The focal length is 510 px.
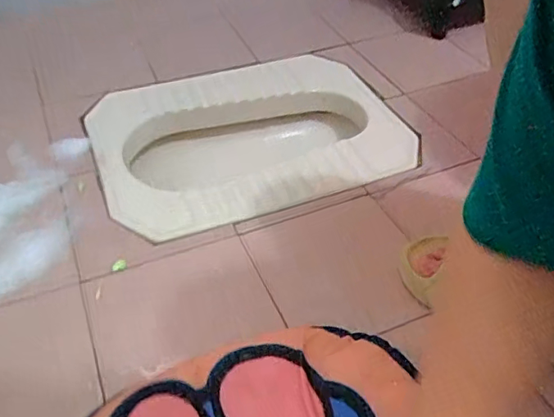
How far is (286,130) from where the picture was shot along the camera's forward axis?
956 mm

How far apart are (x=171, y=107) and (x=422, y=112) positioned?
463mm

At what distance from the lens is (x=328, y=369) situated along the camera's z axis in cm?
50.3

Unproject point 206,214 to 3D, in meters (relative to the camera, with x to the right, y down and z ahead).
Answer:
(-0.095, 0.008, 0.678)

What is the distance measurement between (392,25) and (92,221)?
79.7cm

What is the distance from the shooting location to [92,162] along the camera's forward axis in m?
0.729

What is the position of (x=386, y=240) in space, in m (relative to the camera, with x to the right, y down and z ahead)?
(0.147, 0.042, 0.679)

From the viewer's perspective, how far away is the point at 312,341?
20.65 inches

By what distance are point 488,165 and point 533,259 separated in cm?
6.9

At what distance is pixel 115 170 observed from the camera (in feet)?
2.434

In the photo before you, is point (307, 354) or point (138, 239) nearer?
point (307, 354)

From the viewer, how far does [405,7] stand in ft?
3.620

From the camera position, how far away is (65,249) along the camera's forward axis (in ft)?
2.080

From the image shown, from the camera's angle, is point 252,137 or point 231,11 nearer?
point 231,11

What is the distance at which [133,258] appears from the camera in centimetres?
62.5

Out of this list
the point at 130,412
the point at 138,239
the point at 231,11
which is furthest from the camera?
the point at 231,11

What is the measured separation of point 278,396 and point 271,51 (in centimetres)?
66.8

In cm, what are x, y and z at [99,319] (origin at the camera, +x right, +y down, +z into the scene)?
(-20.8, 13.0, 59.3)

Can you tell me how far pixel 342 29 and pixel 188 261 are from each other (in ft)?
2.119

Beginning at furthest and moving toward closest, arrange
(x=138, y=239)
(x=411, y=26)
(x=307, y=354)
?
(x=411, y=26)
(x=138, y=239)
(x=307, y=354)

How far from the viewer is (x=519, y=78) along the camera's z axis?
0.949 ft

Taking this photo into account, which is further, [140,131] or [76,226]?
[140,131]
